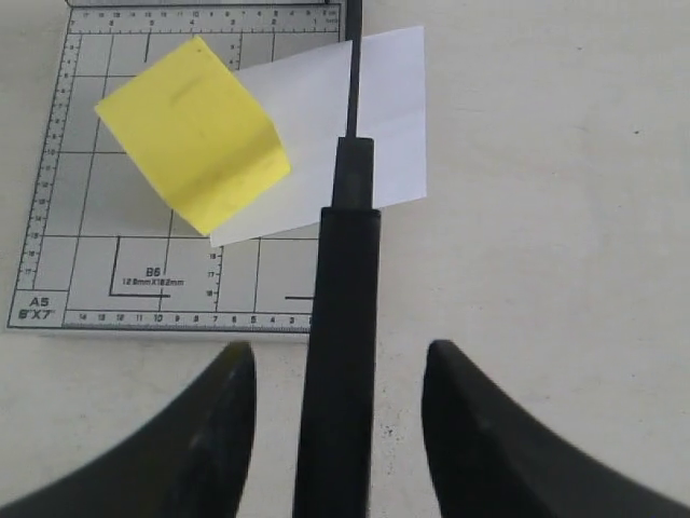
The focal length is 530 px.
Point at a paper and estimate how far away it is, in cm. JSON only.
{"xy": [195, 132], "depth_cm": 24.2}
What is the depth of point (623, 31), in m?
0.35
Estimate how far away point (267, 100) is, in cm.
31.4
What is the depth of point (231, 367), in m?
0.10
